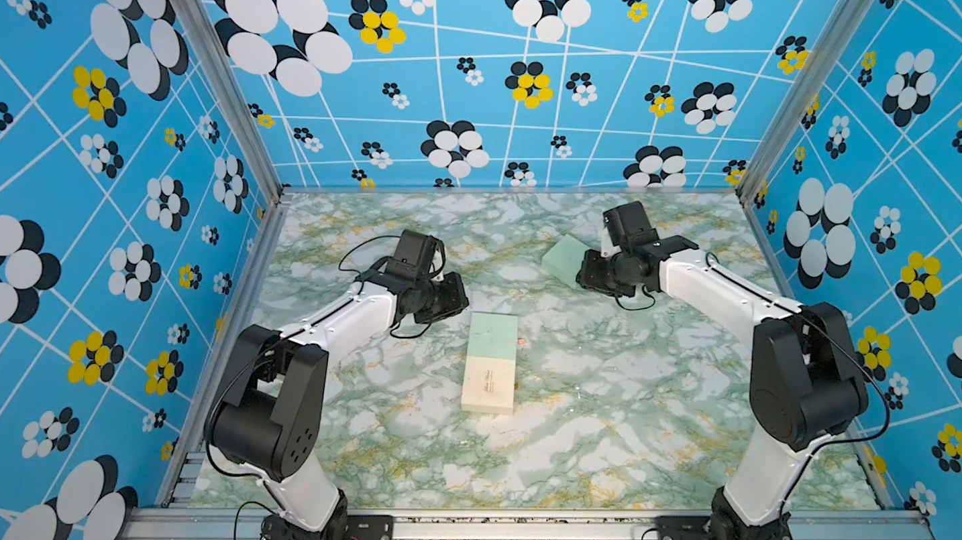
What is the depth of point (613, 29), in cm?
95.8
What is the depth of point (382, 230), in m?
1.15
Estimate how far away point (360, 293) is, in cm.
63.5
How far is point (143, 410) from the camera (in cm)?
80.6
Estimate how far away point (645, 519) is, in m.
0.79
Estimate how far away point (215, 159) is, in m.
1.02
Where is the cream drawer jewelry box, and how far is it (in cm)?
(488, 386), 88.1 cm
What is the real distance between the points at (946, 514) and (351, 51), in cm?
127.5
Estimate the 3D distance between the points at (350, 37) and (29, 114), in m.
0.52
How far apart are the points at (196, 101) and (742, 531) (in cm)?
114.0
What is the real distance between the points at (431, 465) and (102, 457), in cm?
49.5
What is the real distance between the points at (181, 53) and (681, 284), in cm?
93.6
